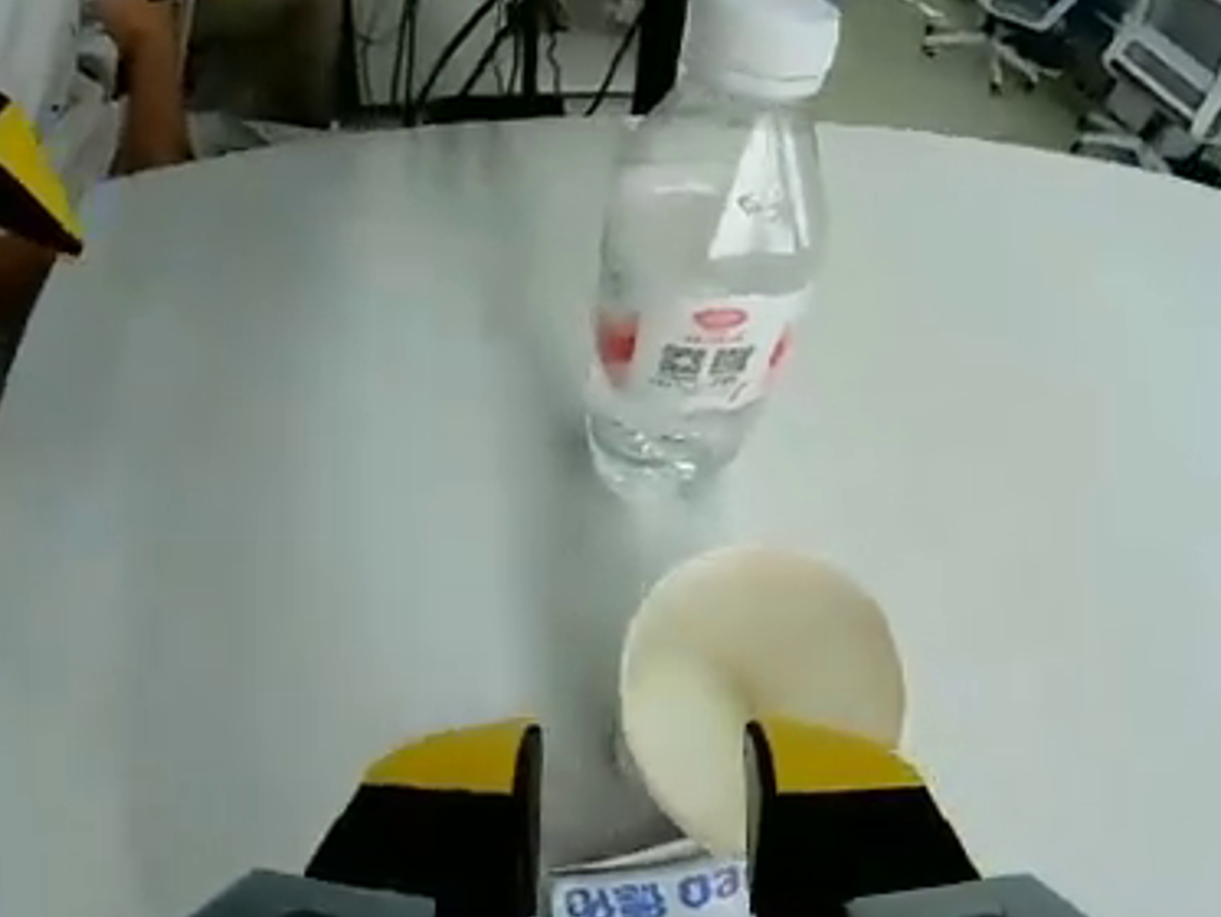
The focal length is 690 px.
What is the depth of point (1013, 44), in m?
2.26
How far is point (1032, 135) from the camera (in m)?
2.13
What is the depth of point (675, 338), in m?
0.17
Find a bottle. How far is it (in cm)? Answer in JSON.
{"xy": [711, 240], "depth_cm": 15.3}
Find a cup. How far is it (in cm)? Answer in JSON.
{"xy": [757, 630], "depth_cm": 15.6}
